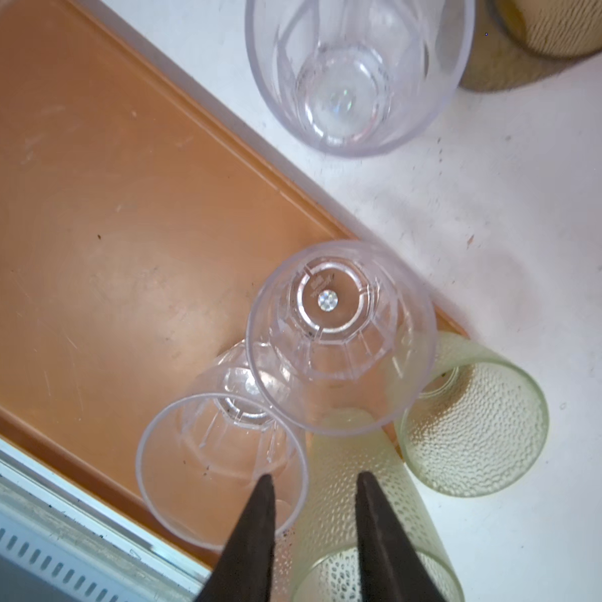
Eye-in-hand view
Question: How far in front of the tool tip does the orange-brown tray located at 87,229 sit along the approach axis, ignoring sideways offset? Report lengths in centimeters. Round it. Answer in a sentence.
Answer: Ignoring sideways offset, the orange-brown tray located at 87,229 is ahead of the fingertips along the gripper's pointing direction by 16 cm.

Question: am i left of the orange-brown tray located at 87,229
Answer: no

